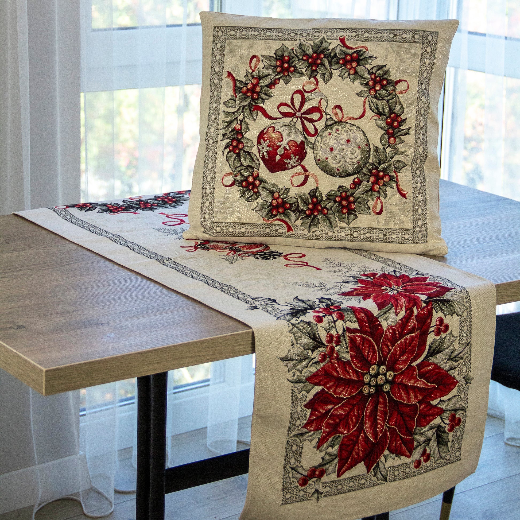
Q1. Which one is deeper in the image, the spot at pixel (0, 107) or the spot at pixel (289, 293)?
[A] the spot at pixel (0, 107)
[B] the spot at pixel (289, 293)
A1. [A] the spot at pixel (0, 107)

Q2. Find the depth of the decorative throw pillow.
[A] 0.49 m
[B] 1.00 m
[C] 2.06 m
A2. [C] 2.06 m

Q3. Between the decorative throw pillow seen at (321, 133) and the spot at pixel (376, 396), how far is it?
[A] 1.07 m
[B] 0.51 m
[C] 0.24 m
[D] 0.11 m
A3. [B] 0.51 m

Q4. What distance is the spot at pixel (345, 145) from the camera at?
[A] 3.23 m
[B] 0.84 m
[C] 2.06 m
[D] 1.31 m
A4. [C] 2.06 m

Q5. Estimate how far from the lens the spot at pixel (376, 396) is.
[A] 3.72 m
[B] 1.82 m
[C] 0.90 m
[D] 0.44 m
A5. [B] 1.82 m

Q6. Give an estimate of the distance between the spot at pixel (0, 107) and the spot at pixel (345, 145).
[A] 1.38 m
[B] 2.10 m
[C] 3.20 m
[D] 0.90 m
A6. [D] 0.90 m

